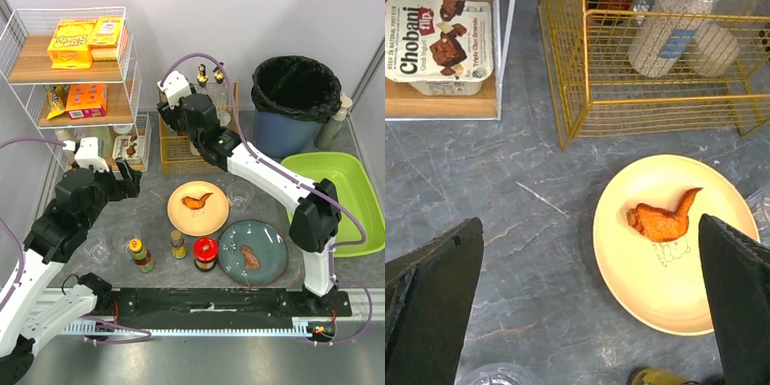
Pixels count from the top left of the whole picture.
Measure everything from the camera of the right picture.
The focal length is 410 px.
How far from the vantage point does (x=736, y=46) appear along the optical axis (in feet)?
1.568

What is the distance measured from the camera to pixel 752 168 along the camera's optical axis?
1.751 feet

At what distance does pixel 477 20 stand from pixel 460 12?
0.020 metres

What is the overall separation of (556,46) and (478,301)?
0.952 ft

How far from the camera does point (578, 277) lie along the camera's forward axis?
439mm

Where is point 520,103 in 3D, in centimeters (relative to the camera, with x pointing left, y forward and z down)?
(6.8, 49.0, -10.6)

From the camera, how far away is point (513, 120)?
1.578ft

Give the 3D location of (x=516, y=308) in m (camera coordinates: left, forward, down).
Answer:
(0.060, 0.417, 0.115)

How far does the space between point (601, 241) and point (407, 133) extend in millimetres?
239

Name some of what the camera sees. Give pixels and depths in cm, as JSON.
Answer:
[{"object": "chicken wing", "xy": [661, 218], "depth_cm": 45.1}, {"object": "yoghurt pack", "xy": [436, 38], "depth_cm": 43.0}]

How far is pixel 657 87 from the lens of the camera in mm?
542

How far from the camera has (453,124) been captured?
464 mm

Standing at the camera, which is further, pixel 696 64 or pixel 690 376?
pixel 696 64

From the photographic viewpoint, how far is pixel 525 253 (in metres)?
0.436

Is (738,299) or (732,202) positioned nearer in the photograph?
(738,299)

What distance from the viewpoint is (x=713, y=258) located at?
129 millimetres

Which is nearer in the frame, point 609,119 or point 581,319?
point 581,319

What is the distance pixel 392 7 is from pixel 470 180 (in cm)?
19.8
